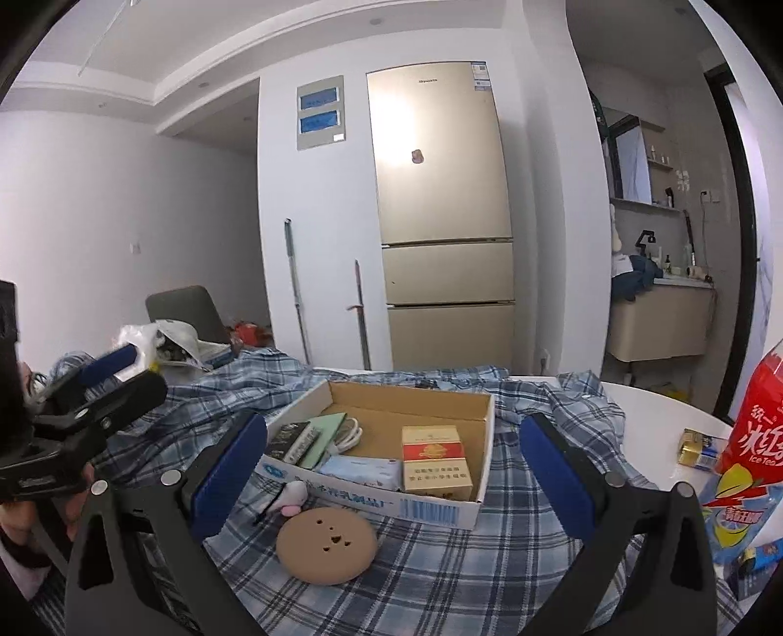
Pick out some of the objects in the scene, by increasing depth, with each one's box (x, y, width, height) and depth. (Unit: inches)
brown round coaster: [276, 507, 101, 78]; 7.3 in
cigarette box: [402, 426, 71, 75]; 9.5 in
tissue packet: [317, 455, 84, 36]; 9.9 in
white cable: [327, 417, 36, 38]; 13.2 in
green notebook: [298, 412, 48, 58]; 13.3 in
cardboard box tray: [256, 380, 238, 149]; 16.2 in
gold refrigerator: [368, 62, 146, 308]; 44.1 in

